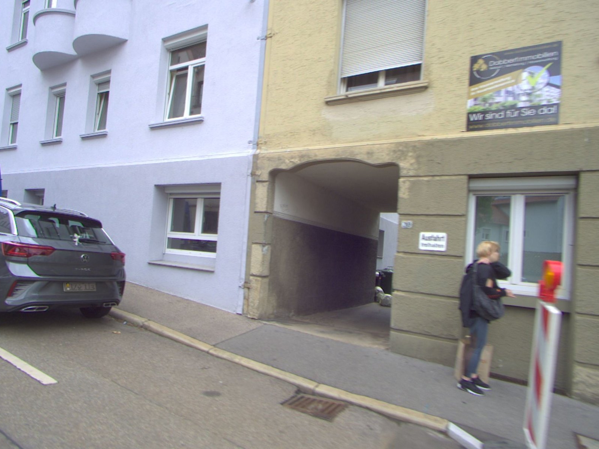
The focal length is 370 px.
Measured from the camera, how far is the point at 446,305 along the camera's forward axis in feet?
16.3

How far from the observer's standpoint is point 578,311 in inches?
172

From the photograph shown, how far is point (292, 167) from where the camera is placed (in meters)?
6.23

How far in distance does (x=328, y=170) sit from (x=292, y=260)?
1833 mm

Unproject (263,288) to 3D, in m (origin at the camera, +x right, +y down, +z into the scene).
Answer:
(-0.63, 1.06, 6.36)

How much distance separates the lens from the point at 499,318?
4014 mm

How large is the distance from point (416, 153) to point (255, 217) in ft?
9.22

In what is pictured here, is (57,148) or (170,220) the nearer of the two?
(170,220)

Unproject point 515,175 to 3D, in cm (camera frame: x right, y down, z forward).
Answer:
(274, -59, 489)

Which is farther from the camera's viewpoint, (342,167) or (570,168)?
(342,167)

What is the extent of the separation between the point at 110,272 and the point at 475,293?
4.67 m

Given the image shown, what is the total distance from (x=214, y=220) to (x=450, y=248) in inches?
342

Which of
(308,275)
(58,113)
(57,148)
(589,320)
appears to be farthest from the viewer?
(58,113)

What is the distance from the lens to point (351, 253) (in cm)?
1028

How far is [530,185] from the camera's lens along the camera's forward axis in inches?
193

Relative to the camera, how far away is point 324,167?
657 centimetres

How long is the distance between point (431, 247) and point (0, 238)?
5402 mm

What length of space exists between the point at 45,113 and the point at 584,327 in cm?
1284

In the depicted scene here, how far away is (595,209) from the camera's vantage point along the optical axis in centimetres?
438

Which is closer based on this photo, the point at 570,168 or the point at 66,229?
the point at 570,168

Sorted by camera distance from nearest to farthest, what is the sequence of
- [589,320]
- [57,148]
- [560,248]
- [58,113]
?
[589,320], [560,248], [57,148], [58,113]

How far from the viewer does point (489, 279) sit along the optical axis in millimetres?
4158

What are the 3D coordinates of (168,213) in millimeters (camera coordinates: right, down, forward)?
(-2930, -233, 8103)
